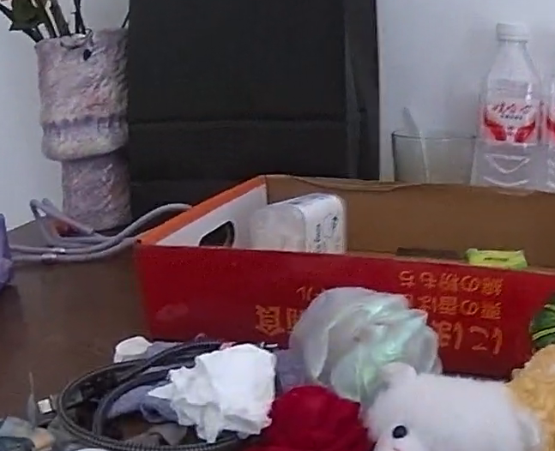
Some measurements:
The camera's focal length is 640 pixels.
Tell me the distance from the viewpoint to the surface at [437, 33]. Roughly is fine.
65 cm
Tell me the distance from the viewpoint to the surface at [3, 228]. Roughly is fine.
59 cm
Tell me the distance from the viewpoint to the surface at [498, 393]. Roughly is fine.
25 cm
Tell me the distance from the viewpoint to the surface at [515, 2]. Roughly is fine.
61 cm
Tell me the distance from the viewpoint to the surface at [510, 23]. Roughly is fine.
58 cm
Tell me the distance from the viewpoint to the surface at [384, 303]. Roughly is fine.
32 cm
